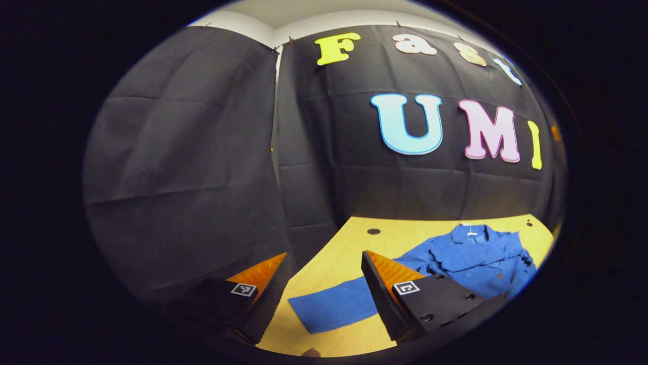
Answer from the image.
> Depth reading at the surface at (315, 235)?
I'd say 35.0 inches.
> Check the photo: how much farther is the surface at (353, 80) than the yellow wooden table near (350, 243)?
Roughly 3.0 inches.
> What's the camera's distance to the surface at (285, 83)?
Looks like 27.4 inches.
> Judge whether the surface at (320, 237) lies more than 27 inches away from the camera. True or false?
true
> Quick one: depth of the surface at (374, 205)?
The surface at (374, 205) sits about 28.8 inches away.
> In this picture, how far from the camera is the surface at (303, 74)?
I'd say 25.4 inches.
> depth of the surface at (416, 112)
Depth: 20.7 inches.
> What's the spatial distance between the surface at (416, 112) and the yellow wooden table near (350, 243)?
They're about 25.0 inches apart.
